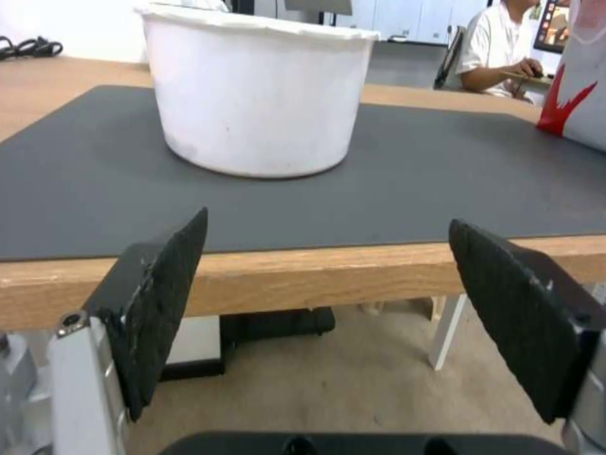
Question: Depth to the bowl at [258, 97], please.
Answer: 24.6 cm

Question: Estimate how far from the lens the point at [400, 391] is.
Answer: 112.8 cm

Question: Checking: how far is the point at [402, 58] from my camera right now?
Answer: 316.0 cm

